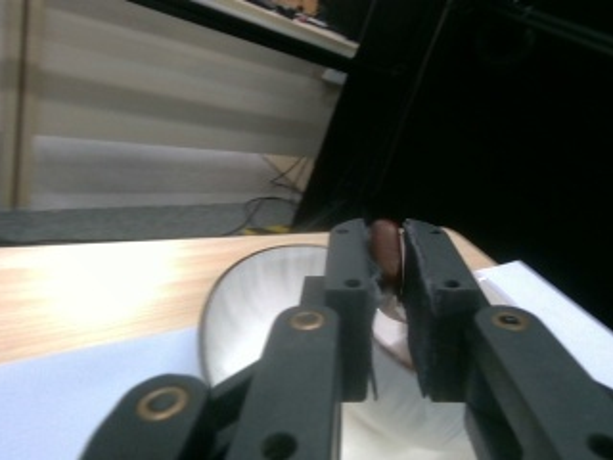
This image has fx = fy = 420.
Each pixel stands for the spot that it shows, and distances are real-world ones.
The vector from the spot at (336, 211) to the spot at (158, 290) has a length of 122.2 cm.
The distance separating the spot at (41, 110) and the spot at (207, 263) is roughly 111.5 cm.
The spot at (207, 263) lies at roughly 30.6 cm from the camera.
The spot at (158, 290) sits 26.6 cm from the camera.
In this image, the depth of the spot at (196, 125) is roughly 145.9 cm.
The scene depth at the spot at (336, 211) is 146.7 cm.
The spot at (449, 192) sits 127.5 cm from the camera.
